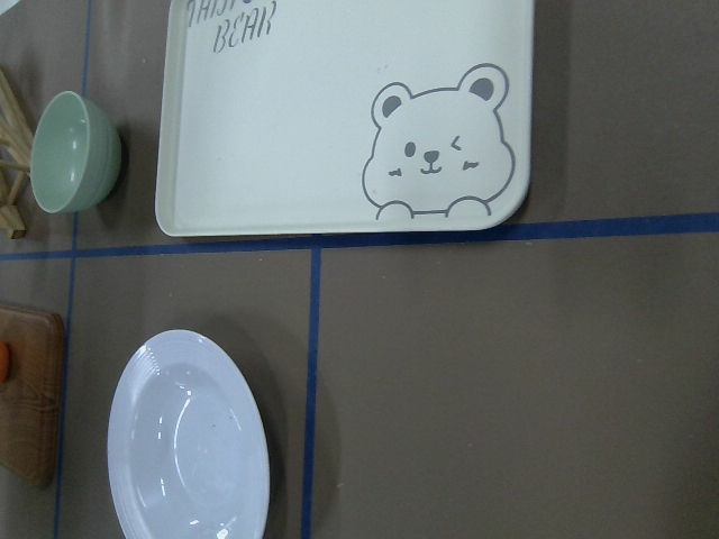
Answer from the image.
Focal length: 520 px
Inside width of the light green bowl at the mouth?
0.119m

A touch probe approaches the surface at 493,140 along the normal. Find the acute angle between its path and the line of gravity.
2°

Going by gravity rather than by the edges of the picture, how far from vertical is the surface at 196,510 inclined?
67°

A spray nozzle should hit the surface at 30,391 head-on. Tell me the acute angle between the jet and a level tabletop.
89°

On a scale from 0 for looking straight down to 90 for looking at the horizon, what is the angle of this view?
34°

